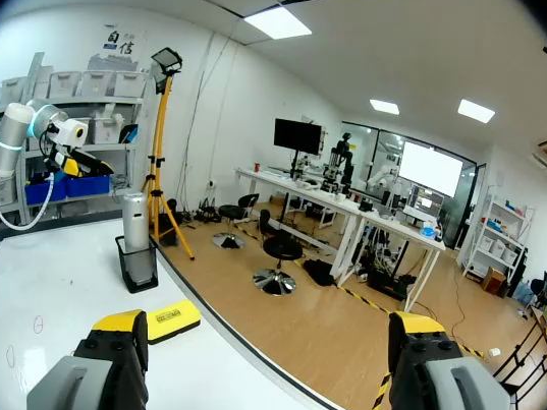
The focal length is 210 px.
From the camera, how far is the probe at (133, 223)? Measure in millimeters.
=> 354 mm, roughly.
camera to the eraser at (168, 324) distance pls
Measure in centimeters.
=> Approximately 27.8 cm.
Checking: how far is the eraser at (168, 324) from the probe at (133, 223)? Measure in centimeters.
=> They're about 20.3 cm apart.
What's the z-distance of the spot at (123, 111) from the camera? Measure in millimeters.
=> It's roughly 1502 mm from the lens.
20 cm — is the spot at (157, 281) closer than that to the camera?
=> nope
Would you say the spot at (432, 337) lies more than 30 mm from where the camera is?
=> yep
